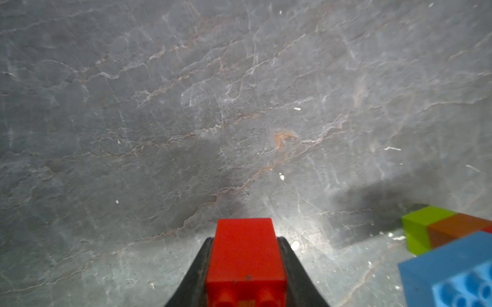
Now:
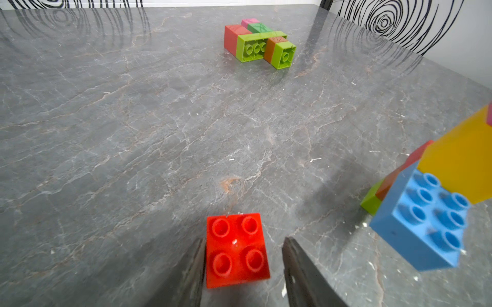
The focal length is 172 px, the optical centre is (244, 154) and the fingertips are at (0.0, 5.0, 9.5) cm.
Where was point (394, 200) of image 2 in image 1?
[446, 273]
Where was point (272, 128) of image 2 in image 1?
[369, 79]
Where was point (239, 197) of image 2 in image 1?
[287, 159]
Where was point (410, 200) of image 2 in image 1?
[465, 287]
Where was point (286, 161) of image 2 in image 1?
[357, 136]
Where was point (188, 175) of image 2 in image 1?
[245, 111]
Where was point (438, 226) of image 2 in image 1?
out of view
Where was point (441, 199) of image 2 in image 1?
out of view
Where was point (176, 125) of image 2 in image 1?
[248, 25]
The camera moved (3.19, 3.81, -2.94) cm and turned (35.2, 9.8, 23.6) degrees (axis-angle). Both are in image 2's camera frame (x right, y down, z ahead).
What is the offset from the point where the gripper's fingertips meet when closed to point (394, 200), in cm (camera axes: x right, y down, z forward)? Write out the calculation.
Same point in image 1: (446, 273)
Lens distortion: small
With the camera's turn undone = (446, 273) rotated by (-35.2, -9.8, -23.6) degrees = (540, 316)
Shift in x = 540 - 394 = 146 px
Pixels from centre = 540 - 244 = 296 px
Depth = (focal length * move right - pixels from centre * move ahead) / shift = (172 * 3.19 - 296 * (-2.94)) / 146 = (548.68 - (-870.24)) / 146 = 1418.92 / 146 = 9.7 cm
Right of the camera ~ 8.5 cm
Down from the camera ~ 2.4 cm
Offset = (right, down, depth) - fingertips = (8.5, 2.4, 9.7) - (0.0, 5.0, 9.5) = (8.5, -2.6, 0.2) cm
If I closed now, would that point be between the fingertips? no
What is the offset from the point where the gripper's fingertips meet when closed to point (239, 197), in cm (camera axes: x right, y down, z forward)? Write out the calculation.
Same point in image 1: (287, 159)
Lens distortion: small
With the camera's turn undone = (287, 159) rotated by (-35.2, -9.8, -23.6) degrees = (285, 260)
Shift in y = 260 - 197 = 63 px
Pixels from centre = 260 - 154 = 106 px
Depth = (focal length * move down - pixels from centre * move ahead) / shift = (172 * 3.81 - 106 * (-2.94)) / 63 = (655.32 - (-311.64)) / 63 = 966.96 / 63 = 15.3 cm
Right of the camera ~ -0.5 cm
Down from the camera ~ 3.6 cm
Offset = (right, down, depth) - fingertips = (-0.5, 3.6, 15.3) - (0.0, 5.0, 9.5) = (-0.5, -1.4, 5.8) cm
If I closed now, would that point be between the fingertips? no
